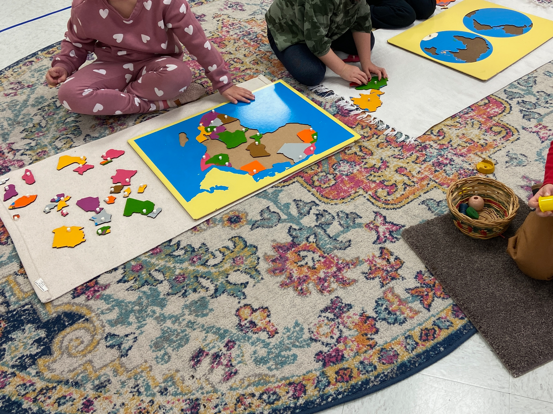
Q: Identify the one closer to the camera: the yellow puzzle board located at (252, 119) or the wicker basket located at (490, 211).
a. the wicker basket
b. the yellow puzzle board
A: a.
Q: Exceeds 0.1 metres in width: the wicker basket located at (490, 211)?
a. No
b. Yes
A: b.
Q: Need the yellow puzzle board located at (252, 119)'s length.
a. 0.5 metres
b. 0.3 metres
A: a.
